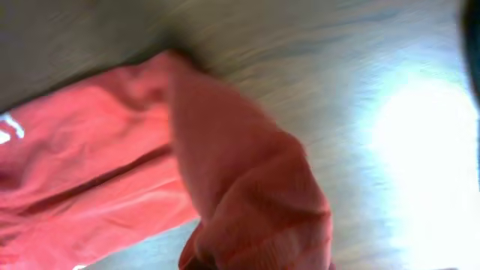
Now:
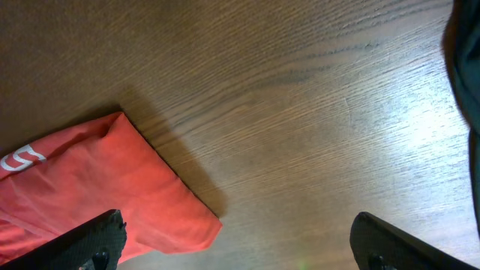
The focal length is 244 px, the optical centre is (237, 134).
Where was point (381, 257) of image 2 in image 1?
on the gripper
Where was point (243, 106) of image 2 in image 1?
[246, 80]
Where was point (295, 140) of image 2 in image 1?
[298, 120]
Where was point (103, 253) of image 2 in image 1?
on the gripper
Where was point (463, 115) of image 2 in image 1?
[473, 96]
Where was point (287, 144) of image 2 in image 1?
[290, 124]
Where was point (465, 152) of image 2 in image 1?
[473, 139]
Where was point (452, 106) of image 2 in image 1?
[462, 87]
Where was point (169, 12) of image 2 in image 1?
out of view
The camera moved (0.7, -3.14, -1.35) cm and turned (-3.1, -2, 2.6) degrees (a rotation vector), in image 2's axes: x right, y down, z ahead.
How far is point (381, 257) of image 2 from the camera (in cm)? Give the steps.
In image 1: it moves with the camera, so can't triangulate
Depth ≈ 7.7 cm
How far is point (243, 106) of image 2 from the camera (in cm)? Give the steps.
In image 1: (246, 80)
Lens distortion: small
With the camera's turn undone = (246, 80) rotated by (3.1, 2, -2.6) degrees = (252, 65)
Shift in y = 65 - 106 = -41 px
Pixels from centre = 65 - 134 = -69 px
Depth = (focal length · move down - pixels from centre · move ahead) / shift = (244 · (-3.14) - (-69) · (-1.35)) / (-41) = (-766.16 - 93.15) / (-41) = -859.31 / (-41) = 21.0 cm
